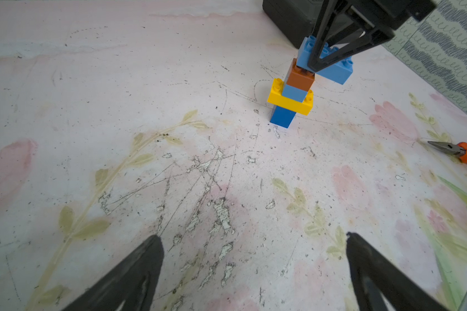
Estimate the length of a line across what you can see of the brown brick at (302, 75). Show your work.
Actual size ≈ 3.4 cm
Edge pixels: (289, 70), (314, 80)
Size in pixels = √((314 - 289)² + (80 - 70)²) = 27 px
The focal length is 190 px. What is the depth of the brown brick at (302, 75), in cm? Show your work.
Depth = focal length · actual size / size in pixels = 190 · 3.4 / 27 = 23.9 cm
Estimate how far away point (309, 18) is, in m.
0.41
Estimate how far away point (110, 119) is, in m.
0.25
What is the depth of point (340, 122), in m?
0.35
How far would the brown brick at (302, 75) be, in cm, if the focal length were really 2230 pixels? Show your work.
Depth = focal length · actual size / size in pixels = 2230 · 3.4 / 27 = 280.8 cm
